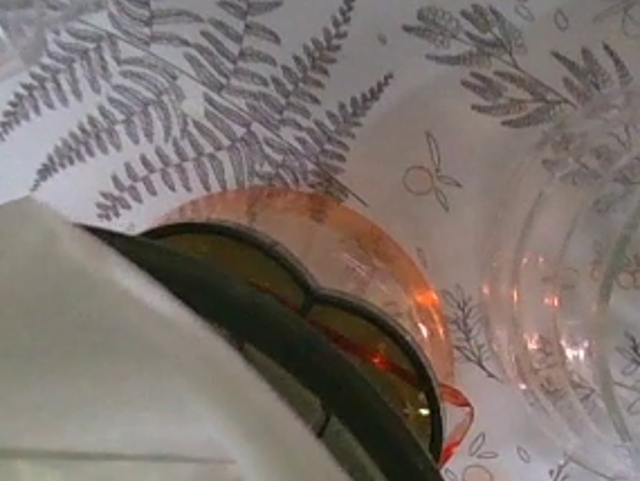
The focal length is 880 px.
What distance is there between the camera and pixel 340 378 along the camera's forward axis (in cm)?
9.1

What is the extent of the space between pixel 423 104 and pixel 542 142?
3.5cm

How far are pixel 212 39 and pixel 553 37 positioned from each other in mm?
96

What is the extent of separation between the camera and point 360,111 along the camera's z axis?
0.249m

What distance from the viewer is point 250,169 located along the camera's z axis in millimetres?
254

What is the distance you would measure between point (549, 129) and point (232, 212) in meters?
0.092

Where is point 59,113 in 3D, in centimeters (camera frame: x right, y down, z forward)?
(-7.7, -3.7, 26.0)

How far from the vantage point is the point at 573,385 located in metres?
0.247

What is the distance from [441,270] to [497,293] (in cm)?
1.7

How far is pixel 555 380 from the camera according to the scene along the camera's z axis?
248 millimetres

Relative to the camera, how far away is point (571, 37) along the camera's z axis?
241 mm

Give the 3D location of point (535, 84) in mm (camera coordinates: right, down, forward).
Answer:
(60, -43, 243)

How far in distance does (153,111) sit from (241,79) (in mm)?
27

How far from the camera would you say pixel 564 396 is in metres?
0.247

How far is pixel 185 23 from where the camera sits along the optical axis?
0.833 feet

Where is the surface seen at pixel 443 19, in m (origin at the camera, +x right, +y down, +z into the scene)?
(0.034, -0.061, 0.245)

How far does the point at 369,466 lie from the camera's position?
92mm
